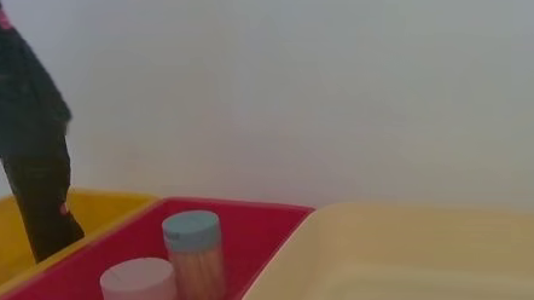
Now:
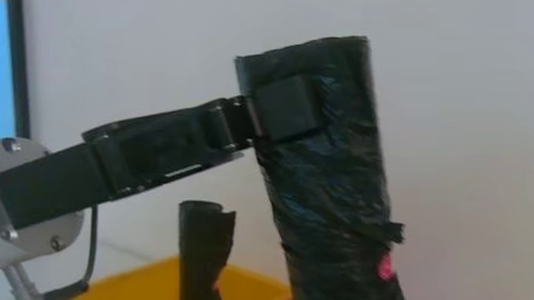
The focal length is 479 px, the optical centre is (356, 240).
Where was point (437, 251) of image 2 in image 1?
[291, 125]
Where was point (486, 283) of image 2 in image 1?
[344, 147]
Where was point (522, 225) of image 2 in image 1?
[364, 80]
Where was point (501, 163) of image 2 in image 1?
[332, 19]
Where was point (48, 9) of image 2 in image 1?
out of view
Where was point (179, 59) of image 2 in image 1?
out of view
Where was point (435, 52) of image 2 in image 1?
out of view
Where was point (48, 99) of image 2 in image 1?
out of view
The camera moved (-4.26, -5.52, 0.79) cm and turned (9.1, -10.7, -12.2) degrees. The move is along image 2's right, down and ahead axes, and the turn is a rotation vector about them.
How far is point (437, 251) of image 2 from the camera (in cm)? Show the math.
In image 1: (291, 125)
Lens distortion: small
Corrected for the turn = (291, 125) rotated by (-9.1, 10.7, 12.2) degrees = (398, 202)
Shift in y = 202 - 251 = -49 px
Pixels from centre = 202 - 240 = -38 px
Depth = (focal length * move down - pixels from centre * move ahead) / shift = (479 * (-5.52) - (-38) * 0.79) / (-49) = (-2644.08 - (-30.02)) / (-49) = -2614.06 / (-49) = 53.3 cm
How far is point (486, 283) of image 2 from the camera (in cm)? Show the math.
In image 1: (344, 147)
Lens distortion: small
Corrected for the turn = (344, 147) rotated by (-9.1, 10.7, 12.2) degrees = (445, 232)
Shift in y = 232 - 283 = -51 px
Pixels from centre = 232 - 240 = -8 px
Depth = (focal length * move down - pixels from centre * move ahead) / shift = (479 * (-5.52) - (-8) * 0.79) / (-51) = (-2644.08 - (-6.32)) / (-51) = -2637.76 / (-51) = 51.7 cm
